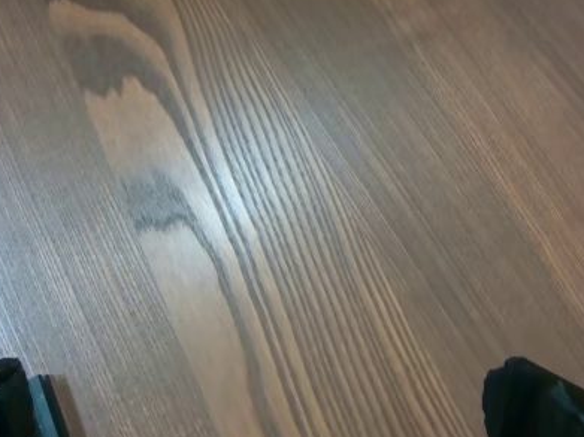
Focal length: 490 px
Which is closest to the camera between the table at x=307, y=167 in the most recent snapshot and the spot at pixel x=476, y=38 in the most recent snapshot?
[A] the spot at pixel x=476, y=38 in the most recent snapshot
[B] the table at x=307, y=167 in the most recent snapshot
B
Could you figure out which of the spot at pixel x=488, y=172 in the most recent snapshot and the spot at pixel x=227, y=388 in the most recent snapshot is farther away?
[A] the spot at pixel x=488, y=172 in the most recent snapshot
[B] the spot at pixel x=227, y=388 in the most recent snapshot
A
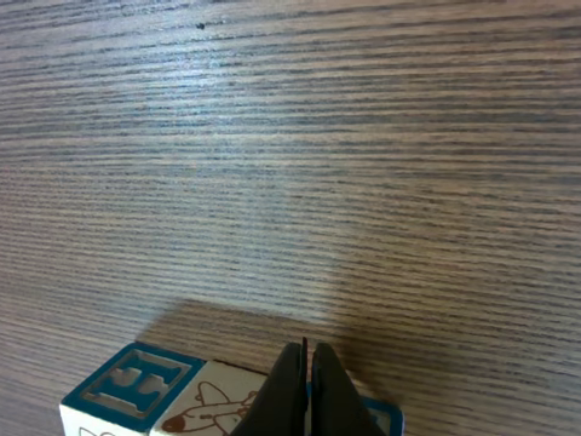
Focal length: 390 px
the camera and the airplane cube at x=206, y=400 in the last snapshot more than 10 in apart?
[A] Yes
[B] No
B
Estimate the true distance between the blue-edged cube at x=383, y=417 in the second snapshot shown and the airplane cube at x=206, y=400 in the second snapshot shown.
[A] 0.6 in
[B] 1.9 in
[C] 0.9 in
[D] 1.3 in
B
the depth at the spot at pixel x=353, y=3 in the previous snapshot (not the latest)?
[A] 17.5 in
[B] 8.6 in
A
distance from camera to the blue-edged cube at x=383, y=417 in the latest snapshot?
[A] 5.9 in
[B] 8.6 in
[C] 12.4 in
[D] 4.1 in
D
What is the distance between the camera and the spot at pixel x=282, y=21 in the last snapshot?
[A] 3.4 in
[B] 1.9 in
A
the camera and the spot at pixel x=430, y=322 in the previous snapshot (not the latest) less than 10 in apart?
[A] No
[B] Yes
A
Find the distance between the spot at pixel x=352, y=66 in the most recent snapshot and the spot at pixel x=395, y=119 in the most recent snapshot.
0.6 in
